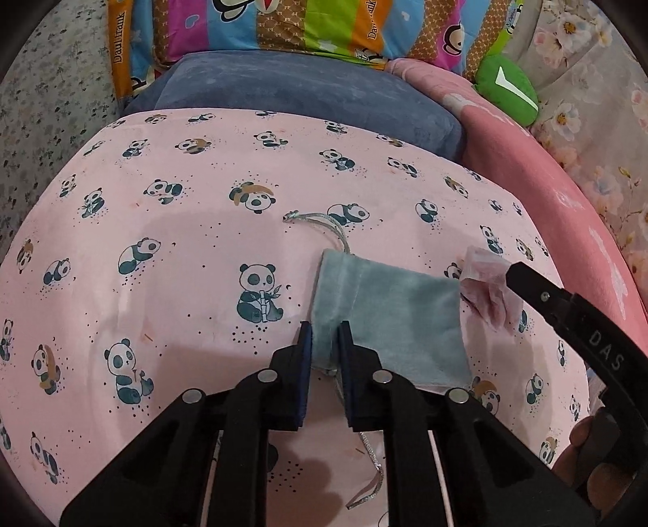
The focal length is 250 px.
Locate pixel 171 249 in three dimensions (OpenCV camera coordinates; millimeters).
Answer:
(-95, -9, 135)

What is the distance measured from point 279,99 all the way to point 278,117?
0.428ft

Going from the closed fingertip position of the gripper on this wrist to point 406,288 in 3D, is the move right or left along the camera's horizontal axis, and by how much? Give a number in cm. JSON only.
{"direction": "right", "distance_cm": 5.2}

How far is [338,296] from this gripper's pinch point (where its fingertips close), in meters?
0.02

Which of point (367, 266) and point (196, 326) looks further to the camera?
point (367, 266)

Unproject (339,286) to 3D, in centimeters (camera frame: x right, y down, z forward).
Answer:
(0.8, 1.3, 14.1)

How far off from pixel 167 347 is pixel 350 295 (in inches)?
4.10

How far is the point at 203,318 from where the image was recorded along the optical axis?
117 mm

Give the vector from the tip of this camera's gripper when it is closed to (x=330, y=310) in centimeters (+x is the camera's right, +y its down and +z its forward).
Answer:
(0.3, -1.0, 0.2)

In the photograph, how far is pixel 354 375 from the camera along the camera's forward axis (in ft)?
0.26

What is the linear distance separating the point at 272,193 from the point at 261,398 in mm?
146

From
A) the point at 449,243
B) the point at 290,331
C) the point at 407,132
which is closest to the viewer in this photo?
the point at 290,331

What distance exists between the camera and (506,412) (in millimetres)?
119

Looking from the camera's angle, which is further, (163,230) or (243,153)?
(243,153)

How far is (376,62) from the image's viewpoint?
0.65 metres

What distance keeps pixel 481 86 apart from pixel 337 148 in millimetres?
1065

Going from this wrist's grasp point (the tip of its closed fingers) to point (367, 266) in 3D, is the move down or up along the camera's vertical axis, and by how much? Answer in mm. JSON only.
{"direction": "up", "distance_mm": 33}

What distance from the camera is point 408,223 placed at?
191mm

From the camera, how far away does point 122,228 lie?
133 mm

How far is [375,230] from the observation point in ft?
0.58

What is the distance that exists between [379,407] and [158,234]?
15.9 cm

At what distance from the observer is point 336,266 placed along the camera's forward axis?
0.15 meters

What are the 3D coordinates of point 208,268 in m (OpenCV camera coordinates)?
(-0.067, 0.003, 0.133)

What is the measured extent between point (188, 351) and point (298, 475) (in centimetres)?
8.1

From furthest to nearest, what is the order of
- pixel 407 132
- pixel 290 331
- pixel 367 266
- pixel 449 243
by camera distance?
1. pixel 407 132
2. pixel 449 243
3. pixel 367 266
4. pixel 290 331

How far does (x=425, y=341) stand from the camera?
133mm

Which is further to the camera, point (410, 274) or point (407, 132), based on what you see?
point (407, 132)
